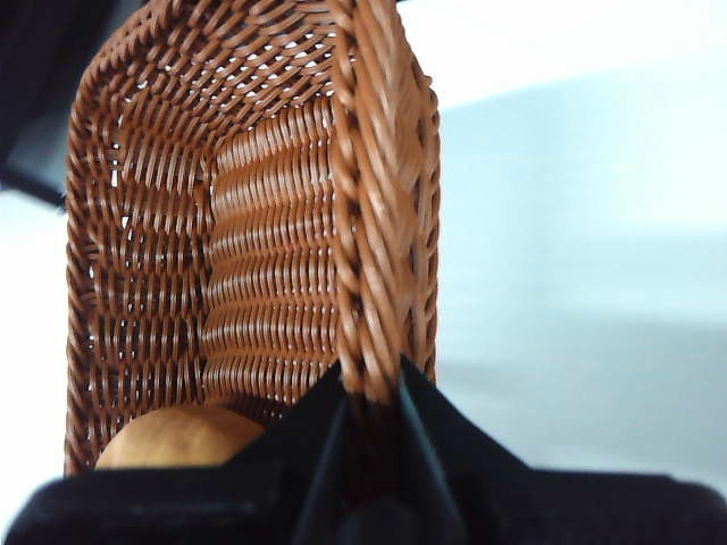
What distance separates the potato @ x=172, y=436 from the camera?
~18.6 cm
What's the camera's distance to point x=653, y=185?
~27.3 cm
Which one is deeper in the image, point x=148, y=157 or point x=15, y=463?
Point x=15, y=463
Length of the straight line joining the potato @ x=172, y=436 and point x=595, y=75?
~30.2 cm
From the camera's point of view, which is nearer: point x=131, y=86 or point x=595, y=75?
Point x=131, y=86
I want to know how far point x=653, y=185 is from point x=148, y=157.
~25.8 cm
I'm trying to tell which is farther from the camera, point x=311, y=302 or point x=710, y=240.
Point x=710, y=240
